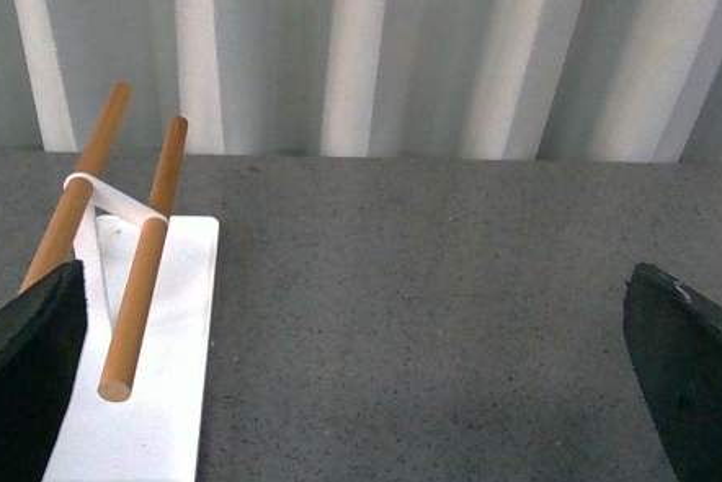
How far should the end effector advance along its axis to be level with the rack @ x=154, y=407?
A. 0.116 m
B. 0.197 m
B. 0.197 m
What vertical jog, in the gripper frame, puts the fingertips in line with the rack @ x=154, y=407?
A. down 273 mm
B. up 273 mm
A. down 273 mm
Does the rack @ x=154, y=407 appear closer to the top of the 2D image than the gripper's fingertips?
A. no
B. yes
A. no
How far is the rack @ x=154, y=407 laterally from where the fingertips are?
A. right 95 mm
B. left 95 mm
B. left 95 mm
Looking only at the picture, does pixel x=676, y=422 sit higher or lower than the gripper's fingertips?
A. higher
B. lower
B. lower
